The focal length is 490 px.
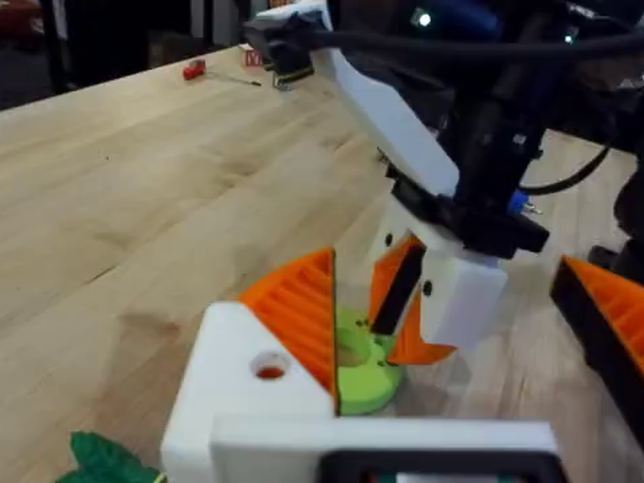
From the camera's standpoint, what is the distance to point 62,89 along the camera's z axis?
260.6cm

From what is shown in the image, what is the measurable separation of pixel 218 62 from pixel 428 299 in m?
0.754

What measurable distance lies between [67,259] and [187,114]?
1.111 ft

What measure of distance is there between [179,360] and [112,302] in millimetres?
80

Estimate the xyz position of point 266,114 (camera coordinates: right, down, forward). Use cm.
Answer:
(-8.3, -19.0, 73.8)

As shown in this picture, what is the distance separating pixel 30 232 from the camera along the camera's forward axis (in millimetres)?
437

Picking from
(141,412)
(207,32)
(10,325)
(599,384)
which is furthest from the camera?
(207,32)

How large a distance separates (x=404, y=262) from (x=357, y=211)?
0.235 metres

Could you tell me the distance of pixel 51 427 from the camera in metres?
0.297

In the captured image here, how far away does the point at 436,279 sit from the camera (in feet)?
0.926

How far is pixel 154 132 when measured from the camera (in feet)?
2.085

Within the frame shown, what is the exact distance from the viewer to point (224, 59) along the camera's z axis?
2.994ft

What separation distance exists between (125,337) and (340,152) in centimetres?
40.7

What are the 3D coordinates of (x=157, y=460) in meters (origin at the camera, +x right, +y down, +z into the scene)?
(-0.097, 0.130, 0.289)

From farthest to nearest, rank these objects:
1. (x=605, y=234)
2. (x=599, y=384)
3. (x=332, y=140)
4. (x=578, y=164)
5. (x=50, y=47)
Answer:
(x=50, y=47)
(x=578, y=164)
(x=332, y=140)
(x=605, y=234)
(x=599, y=384)

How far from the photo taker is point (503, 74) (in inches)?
10.29

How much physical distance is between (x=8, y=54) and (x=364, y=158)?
3.423 m

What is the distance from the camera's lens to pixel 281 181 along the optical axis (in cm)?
58.0

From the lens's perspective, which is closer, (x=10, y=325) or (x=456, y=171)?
(x=456, y=171)

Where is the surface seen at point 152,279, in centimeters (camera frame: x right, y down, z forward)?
(-14.2, 3.2, 41.3)

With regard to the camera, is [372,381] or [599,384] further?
[599,384]

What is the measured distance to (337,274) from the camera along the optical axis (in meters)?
0.459

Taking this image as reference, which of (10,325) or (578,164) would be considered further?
(578,164)
